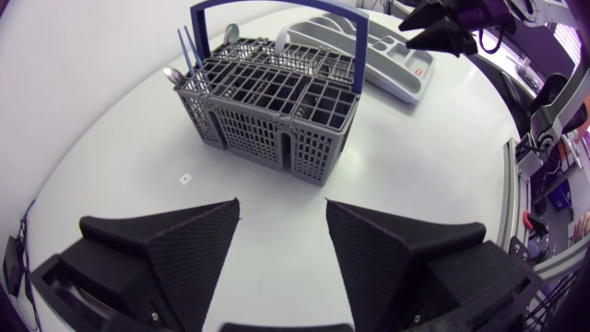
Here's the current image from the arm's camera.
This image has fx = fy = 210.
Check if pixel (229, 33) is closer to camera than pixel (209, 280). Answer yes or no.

No.

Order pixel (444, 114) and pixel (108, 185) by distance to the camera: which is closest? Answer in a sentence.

Pixel (108, 185) is in front.

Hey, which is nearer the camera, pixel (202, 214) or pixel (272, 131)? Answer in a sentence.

Pretty sure it's pixel (202, 214).

